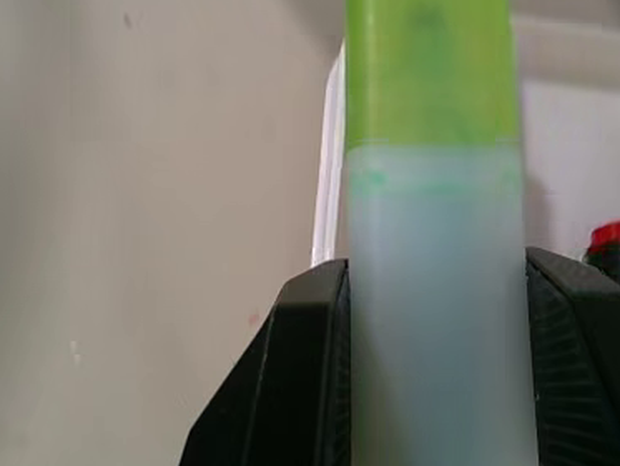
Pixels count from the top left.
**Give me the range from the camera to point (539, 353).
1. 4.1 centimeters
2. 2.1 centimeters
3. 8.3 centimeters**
3

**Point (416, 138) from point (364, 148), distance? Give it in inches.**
0.3 inches

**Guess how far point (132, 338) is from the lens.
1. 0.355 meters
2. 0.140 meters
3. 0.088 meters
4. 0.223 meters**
2

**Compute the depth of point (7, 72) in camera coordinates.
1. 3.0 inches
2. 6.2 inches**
2

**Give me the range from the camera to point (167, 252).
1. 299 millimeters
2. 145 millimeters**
2

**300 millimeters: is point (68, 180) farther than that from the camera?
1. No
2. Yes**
1

